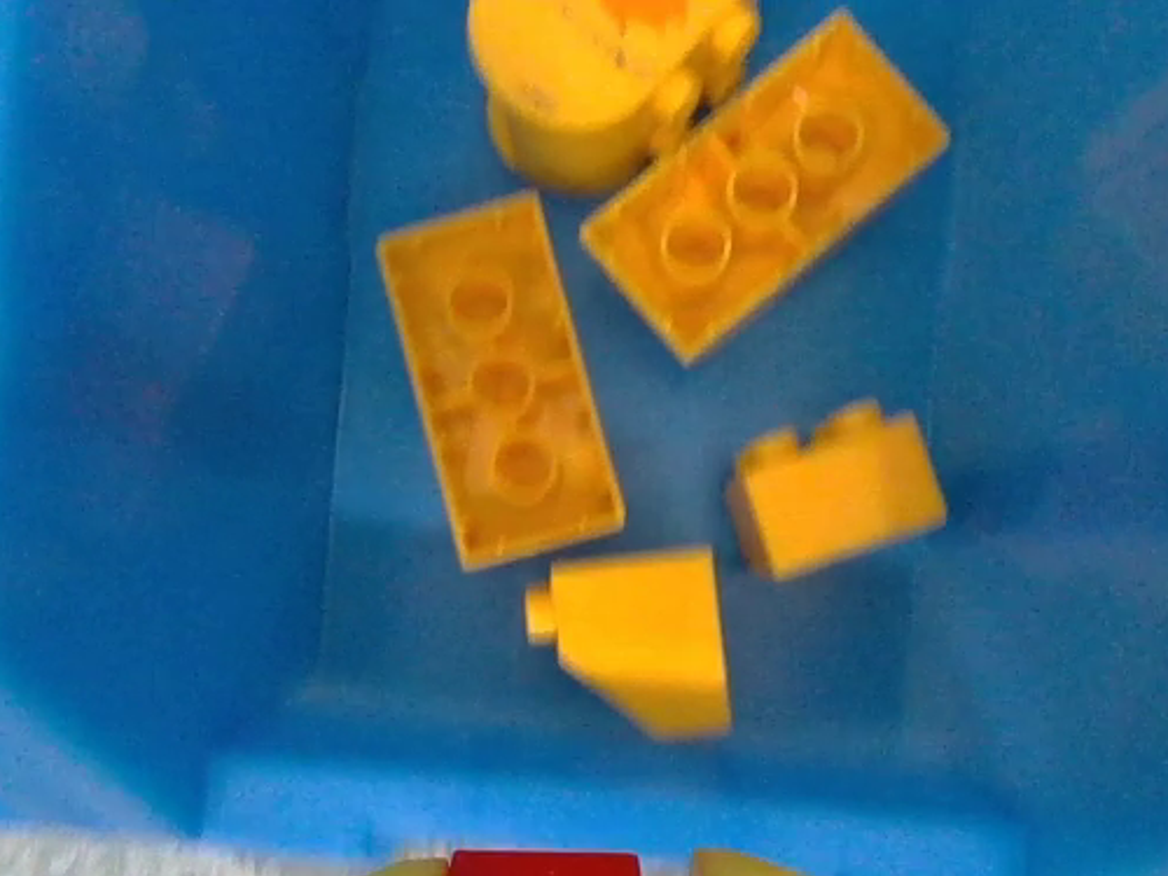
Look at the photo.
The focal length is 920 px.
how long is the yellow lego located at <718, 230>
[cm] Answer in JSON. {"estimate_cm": 6.5}
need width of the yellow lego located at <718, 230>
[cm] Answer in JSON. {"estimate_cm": 3.2}
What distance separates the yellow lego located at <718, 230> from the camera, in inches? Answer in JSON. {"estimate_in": 6.7}
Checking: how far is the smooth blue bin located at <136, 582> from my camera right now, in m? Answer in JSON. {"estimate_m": 0.121}
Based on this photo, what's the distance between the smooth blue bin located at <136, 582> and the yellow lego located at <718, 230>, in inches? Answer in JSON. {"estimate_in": 4.7}
